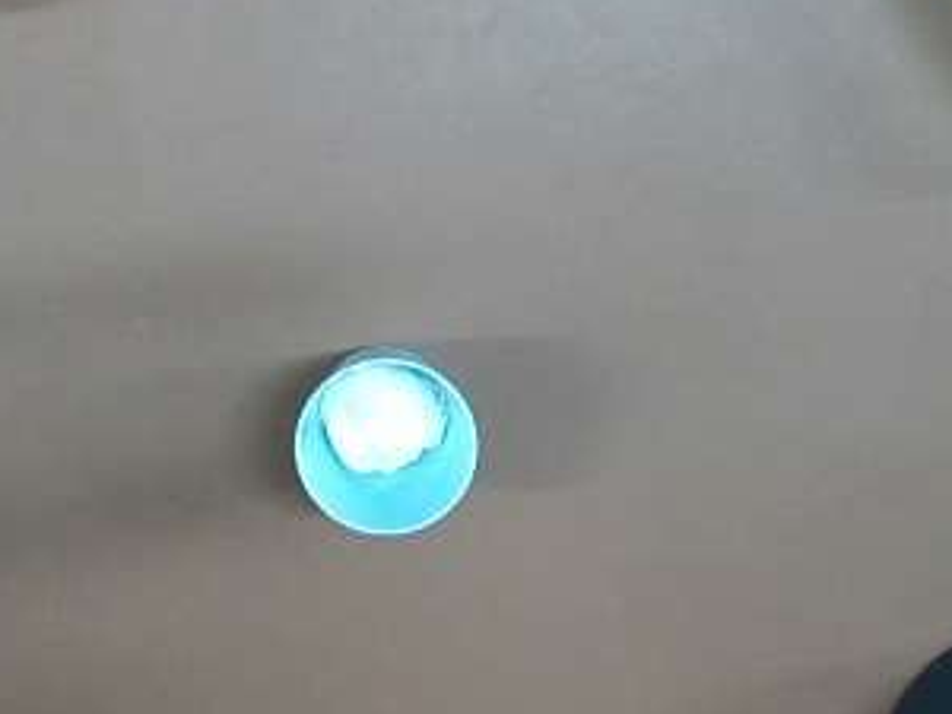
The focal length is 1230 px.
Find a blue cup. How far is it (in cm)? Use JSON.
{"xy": [395, 502], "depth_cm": 55.0}
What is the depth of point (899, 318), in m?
0.585
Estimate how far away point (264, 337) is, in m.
0.587
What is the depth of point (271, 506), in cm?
60.7
